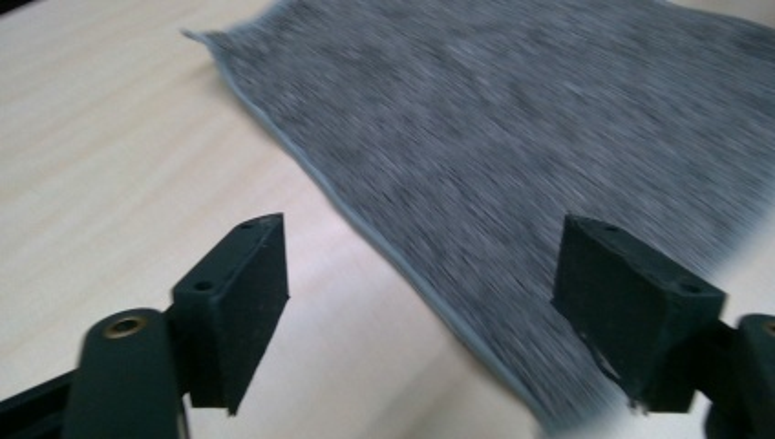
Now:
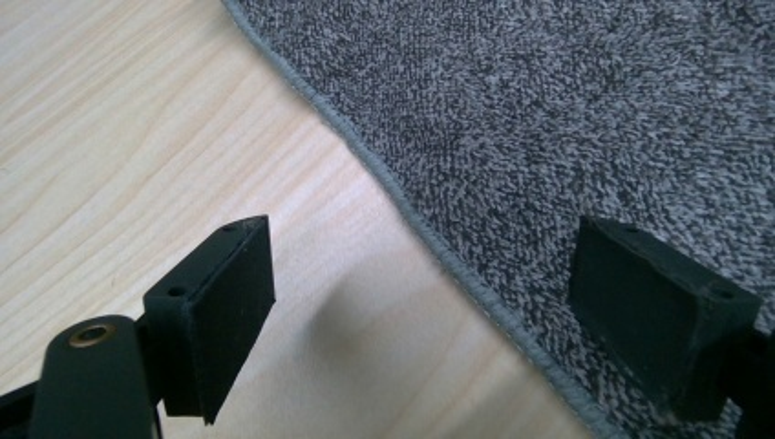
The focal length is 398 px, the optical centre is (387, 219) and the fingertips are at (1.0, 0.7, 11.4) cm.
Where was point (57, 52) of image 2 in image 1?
[81, 109]
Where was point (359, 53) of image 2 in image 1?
[311, 111]
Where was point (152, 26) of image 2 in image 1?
[162, 93]
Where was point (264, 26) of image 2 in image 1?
[247, 89]
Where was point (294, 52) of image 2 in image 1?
[269, 106]
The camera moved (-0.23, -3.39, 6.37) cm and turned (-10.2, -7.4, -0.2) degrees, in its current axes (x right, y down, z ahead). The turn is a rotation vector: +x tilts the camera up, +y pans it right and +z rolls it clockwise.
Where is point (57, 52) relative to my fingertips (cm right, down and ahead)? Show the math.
Match in image 1: (81, 109)
Lens distortion: small
Without the rotation = (81, 109) rotated by (10.2, 7.4, 0.2) degrees = (140, 40)
Parallax in x = 140 - 57 = 83 px
Pixels from centre = 140 - 387 = -247 px
Depth = (focal length · move right - pixels from centre · move ahead) / parallax = (398 · (-0.23) - (-247) · 6.37) / 83 = (-91.54 - (-1573.39)) / 83 = 1481.85 / 83 = 17.9 cm
Right of the camera ≈ -15.0 cm
Down from the camera ≈ -7.6 cm
From the fingertips = (right, down, depth) - fingertips = (-15.0, -7.6, 17.9) - (1.0, 0.7, 11.4) = (-16.0, -8.3, 6.5) cm
Would closing now pinch that exact spot? no
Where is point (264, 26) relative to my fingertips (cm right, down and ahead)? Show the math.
Match in image 1: (247, 89)
Lens distortion: small
Without the rotation = (247, 89) rotated by (10.2, 7.4, 0.2) degrees = (295, 11)
Parallax in x = 295 - 264 = 31 px
Pixels from centre = 295 - 387 = -92 px
Depth = (focal length · move right - pixels from centre · move ahead) / parallax = (398 · (-0.23) - (-92) · 6.37) / 31 = (-91.54 - (-586.04)) / 31 = 494.5 / 31 = 16.0 cm
Right of the camera = (x - centre x) · depth / focal length = (264 - 387) · 16.0 / 398 = -4.9 cm
Down from the camera = (y - centre y) · depth / focal length = (26 - 219) · 16.0 / 398 = -7.8 cm
From the fingertips = (right, down, depth) - fingertips = (-4.9, -7.8, 16.0) - (1.0, 0.7, 11.4) = (-5.9, -8.5, 4.6) cm
Would closing now pinch that exact spot? no
